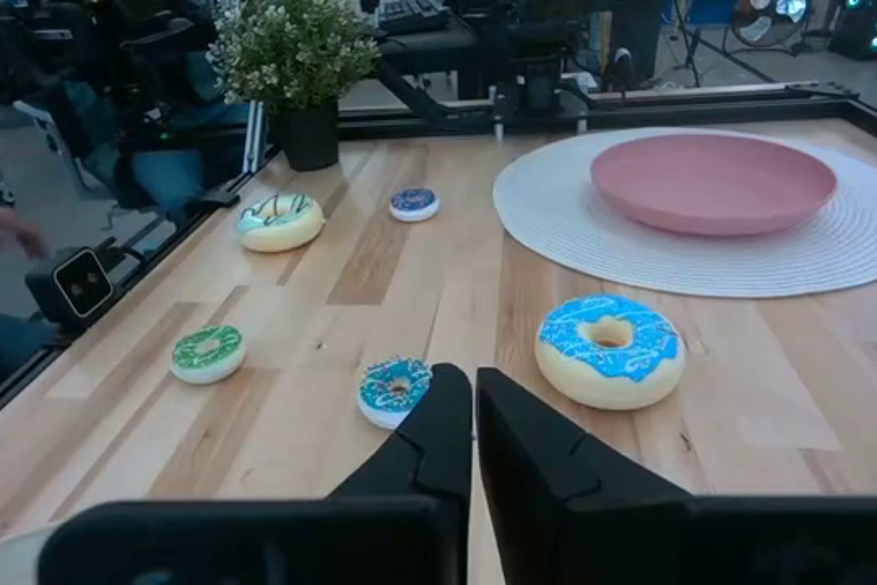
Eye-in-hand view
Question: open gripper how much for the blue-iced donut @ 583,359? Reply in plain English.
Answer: 7.7 cm or so.

